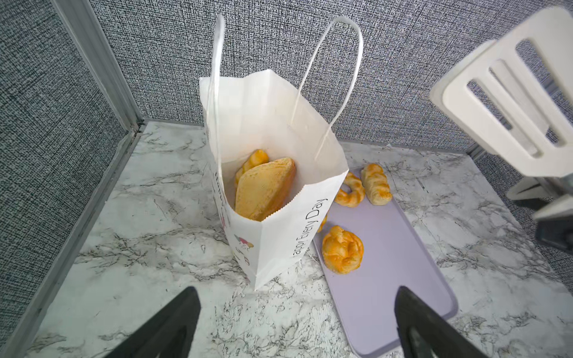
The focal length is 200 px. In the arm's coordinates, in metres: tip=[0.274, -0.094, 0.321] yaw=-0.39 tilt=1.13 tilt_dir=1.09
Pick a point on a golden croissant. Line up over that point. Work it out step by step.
Golden croissant: at (255, 158)
Where the gripper would land: (257, 335)
Error right in the picture ≈ -0.038 m
Error up in the picture ≈ 0.261 m
Picture right, in the arm's axes = (cos(yaw), sin(yaw)) = (cos(-0.39), sin(-0.39)) = (0.925, -0.380)
Picture up, in the arm's axes = (-sin(yaw), cos(yaw)) = (0.380, 0.925)
Move = error right × picture right + error up × picture up = -0.038 × (0.925, -0.380) + 0.261 × (0.380, 0.925) = (0.064, 0.256) m
New position = tip + move = (0.274, -0.094) + (0.064, 0.256) = (0.338, 0.162) m
Distance to move = √(0.064² + 0.256²) = 0.264 m
Lined up before the move (within 0.02 m)? 0.264 ≥ 0.02, so no
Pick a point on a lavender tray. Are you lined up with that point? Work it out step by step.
Lavender tray: at (403, 272)
Where the gripper would land: (257, 335)
Error right in the picture ≈ 0.310 m
Error up in the picture ≈ 0.108 m
Picture right, in the arm's axes = (cos(yaw), sin(yaw)) = (cos(-0.39), sin(-0.39)) = (0.925, -0.380)
Picture up, in the arm's axes = (-sin(yaw), cos(yaw)) = (0.380, 0.925)
Move = error right × picture right + error up × picture up = 0.310 × (0.925, -0.380) + 0.108 × (0.380, 0.925) = (0.328, -0.018) m
New position = tip + move = (0.274, -0.094) + (0.328, -0.018) = (0.602, -0.112) m
Distance to move = √(0.328² + (-0.018)²) = 0.328 m
Lined up (within 0.02 m)? 0.328 ≥ 0.02, so no
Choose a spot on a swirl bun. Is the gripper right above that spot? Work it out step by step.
Swirl bun: at (342, 249)
Where the gripper would land: (257, 335)
Error right in the picture ≈ 0.149 m
Error up in the picture ≈ 0.128 m
Picture right, in the arm's axes = (cos(yaw), sin(yaw)) = (cos(-0.39), sin(-0.39)) = (0.925, -0.380)
Picture up, in the arm's axes = (-sin(yaw), cos(yaw)) = (0.380, 0.925)
Move = error right × picture right + error up × picture up = 0.149 × (0.925, -0.380) + 0.128 × (0.380, 0.925) = (0.186, 0.062) m
New position = tip + move = (0.274, -0.094) + (0.186, 0.062) = (0.460, -0.032) m
Distance to move = √(0.186² + 0.062²) = 0.196 m
Lined up (within 0.02 m)? 0.196 ≥ 0.02, so no
